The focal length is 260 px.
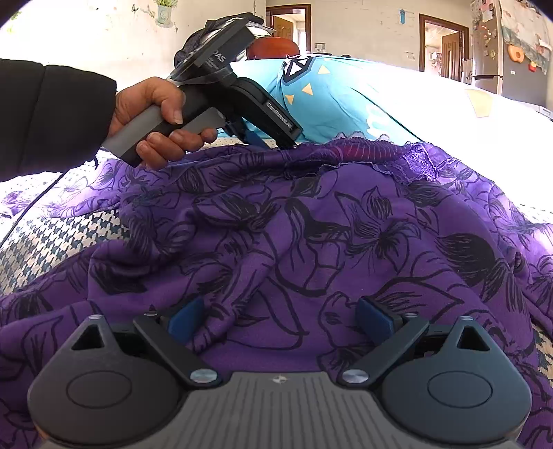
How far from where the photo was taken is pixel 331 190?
0.22 meters

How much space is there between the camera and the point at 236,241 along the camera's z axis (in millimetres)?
183

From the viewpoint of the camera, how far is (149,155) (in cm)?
20.8

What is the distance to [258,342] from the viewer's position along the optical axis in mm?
127

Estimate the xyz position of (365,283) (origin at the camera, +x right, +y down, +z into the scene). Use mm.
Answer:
(56, 28, 160)

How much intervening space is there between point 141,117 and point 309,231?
0.614 feet

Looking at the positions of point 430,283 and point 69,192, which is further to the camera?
point 69,192

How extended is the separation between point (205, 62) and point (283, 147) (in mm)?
115

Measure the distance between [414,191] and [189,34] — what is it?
2.06 metres

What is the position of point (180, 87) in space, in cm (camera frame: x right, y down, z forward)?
(-9.3, -14.5, 20.1)

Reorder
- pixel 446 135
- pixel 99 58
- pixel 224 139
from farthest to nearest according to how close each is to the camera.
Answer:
1. pixel 99 58
2. pixel 224 139
3. pixel 446 135

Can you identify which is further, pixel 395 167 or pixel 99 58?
pixel 99 58

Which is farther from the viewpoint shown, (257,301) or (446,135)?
(446,135)

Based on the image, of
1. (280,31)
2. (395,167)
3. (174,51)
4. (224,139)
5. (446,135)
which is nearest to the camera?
(395,167)

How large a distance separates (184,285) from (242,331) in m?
0.05

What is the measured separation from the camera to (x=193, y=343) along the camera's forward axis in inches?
4.45

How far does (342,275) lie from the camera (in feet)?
0.55

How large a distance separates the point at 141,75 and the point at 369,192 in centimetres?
165.0

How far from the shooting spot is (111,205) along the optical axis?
0.26 m

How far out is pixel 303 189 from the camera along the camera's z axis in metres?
0.21

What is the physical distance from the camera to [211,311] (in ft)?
0.44

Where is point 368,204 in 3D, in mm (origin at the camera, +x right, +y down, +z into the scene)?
(80, -31, 218)

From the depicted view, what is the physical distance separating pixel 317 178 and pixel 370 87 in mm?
248
